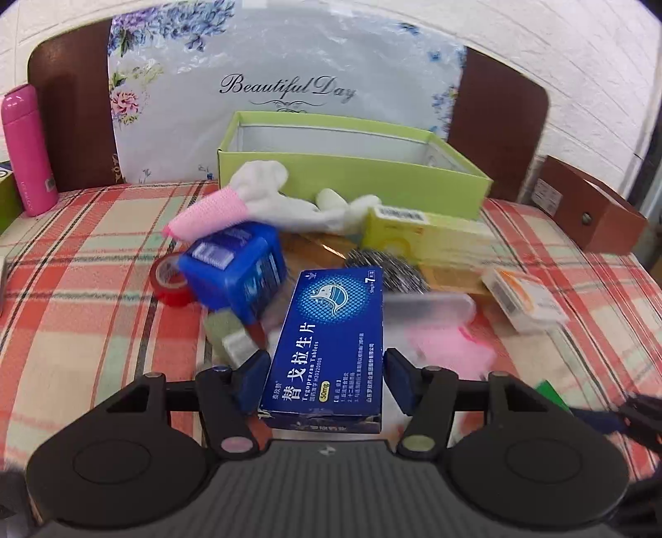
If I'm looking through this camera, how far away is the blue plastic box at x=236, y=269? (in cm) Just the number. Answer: 18.2
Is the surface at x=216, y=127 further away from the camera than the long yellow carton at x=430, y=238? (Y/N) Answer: Y.
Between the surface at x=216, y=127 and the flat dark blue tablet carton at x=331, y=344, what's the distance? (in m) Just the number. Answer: 0.342
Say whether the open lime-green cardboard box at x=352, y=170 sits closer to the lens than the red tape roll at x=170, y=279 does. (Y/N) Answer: N.
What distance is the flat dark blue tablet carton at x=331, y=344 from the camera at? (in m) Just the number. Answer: 0.134
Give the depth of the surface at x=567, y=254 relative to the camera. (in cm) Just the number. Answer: 38.4
